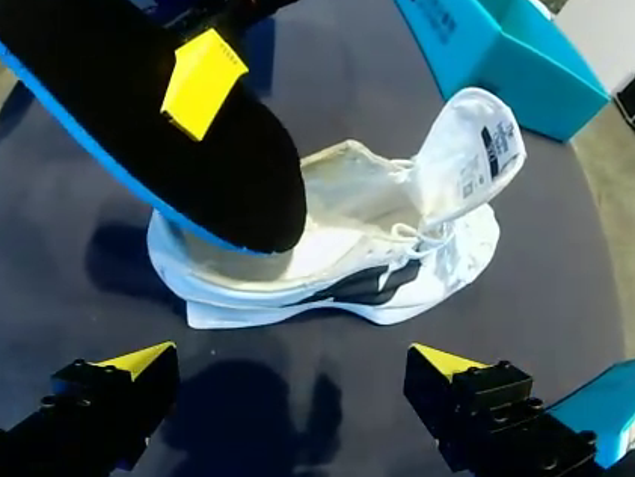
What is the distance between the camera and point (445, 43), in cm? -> Approx. 36.8 cm
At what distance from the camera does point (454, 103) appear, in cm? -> Approx. 16.4 cm
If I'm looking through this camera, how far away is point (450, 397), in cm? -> Approx. 7.5 cm
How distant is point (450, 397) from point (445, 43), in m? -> Approx. 0.461 m
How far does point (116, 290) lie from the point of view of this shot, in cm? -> Approx. 22.3 cm
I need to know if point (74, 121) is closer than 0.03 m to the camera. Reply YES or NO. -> NO
